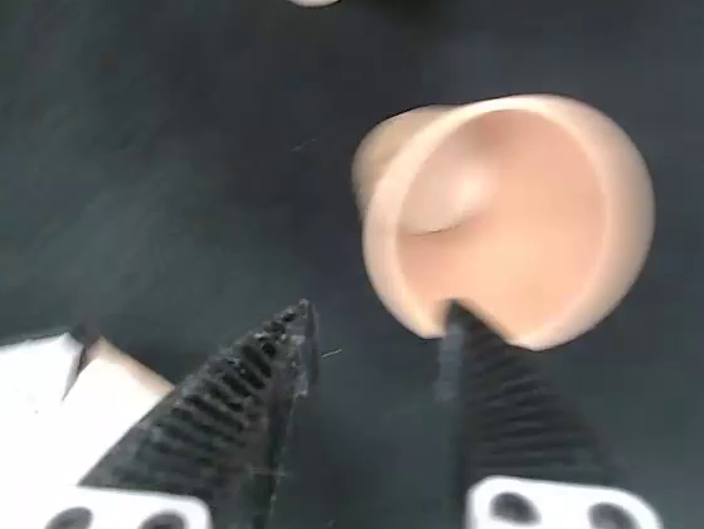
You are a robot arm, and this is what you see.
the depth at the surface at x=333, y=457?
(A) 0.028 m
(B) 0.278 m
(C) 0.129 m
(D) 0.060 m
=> B
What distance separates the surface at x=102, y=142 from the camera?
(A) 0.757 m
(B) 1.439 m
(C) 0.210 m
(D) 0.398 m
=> C
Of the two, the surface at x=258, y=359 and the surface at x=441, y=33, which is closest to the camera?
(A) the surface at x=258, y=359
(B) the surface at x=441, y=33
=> A
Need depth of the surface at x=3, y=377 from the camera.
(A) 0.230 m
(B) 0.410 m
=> A
